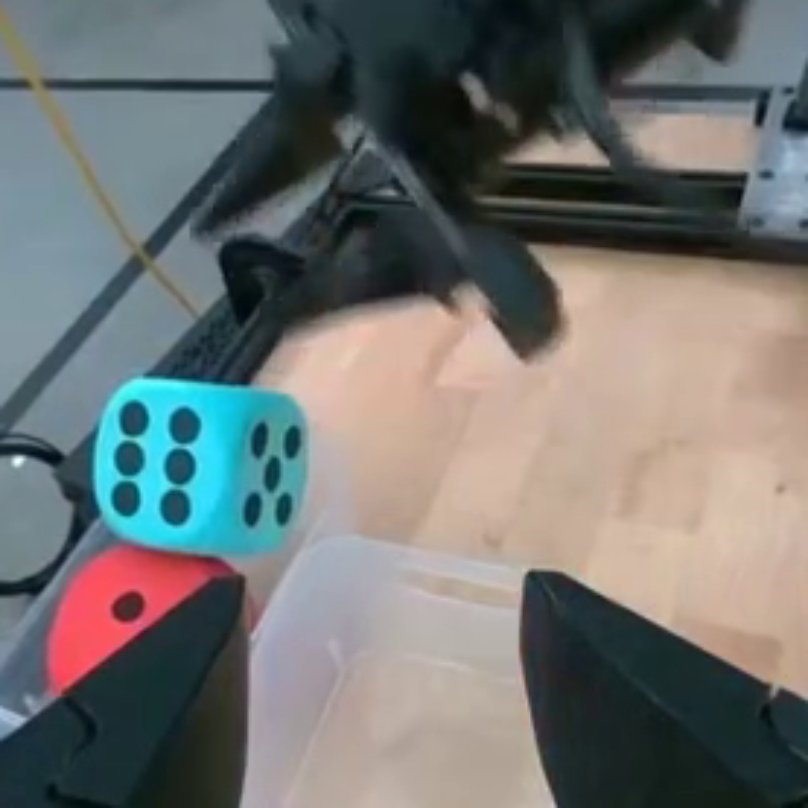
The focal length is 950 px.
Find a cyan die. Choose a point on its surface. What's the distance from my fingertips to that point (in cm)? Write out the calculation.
Where the fingertips would meet: at (378, 604), depth ≈ 11.0 cm
Cyan die: at (202, 444), depth ≈ 46.1 cm
Forward = object depth - fingertip depth = 46.1 - 11.0 = 35.1 cm
Right of the fingertips ≈ -5.3 cm
Down from the fingertips ≈ -1.6 cm
Straight-line distance = sqrt(forward^2 + right^2 + down^2) = sqrt(35.1^2 + (-5.3)^2 + (-1.6)^2) = 35.5 cm
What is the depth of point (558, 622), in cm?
9.2
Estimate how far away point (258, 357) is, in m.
0.659
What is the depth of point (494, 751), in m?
0.437
